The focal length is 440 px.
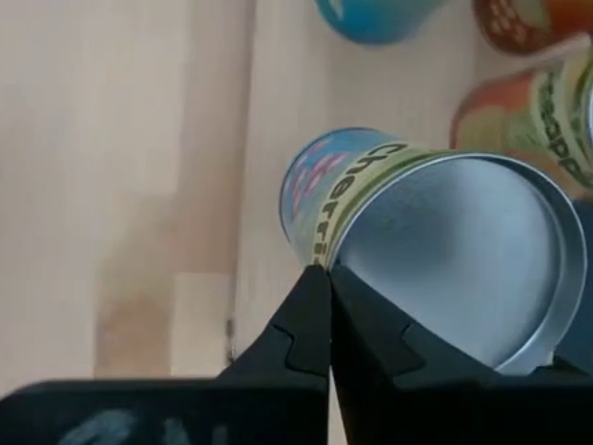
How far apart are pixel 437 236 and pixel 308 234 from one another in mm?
38

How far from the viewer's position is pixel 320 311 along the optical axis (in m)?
0.08

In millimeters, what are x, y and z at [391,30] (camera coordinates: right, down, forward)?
(48, -97, 222)

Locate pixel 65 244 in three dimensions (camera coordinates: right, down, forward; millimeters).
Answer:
(-143, 14, 266)

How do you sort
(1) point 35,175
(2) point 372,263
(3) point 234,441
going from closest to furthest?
(3) point 234,441, (2) point 372,263, (1) point 35,175

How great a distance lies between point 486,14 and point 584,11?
0.185ft

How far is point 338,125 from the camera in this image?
24.0 cm

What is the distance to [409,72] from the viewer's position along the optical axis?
0.24 meters

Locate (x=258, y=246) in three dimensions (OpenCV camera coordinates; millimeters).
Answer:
(-21, 13, 239)

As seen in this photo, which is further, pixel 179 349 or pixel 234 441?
pixel 179 349

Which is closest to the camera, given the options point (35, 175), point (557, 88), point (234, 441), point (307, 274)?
point (234, 441)

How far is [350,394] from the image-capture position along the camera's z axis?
80 millimetres

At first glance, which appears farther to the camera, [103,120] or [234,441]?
[103,120]

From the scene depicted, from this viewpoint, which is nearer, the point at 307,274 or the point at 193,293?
the point at 307,274

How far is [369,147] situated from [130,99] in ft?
0.60

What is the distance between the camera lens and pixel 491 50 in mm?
248

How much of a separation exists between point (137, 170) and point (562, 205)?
0.746 feet

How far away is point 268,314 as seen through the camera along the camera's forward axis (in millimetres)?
243

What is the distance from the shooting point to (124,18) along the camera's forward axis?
0.26 metres

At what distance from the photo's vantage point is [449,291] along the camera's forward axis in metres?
0.13

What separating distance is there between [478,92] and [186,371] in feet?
0.80

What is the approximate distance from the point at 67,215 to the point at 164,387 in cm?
26.7

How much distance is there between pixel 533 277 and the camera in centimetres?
13.6
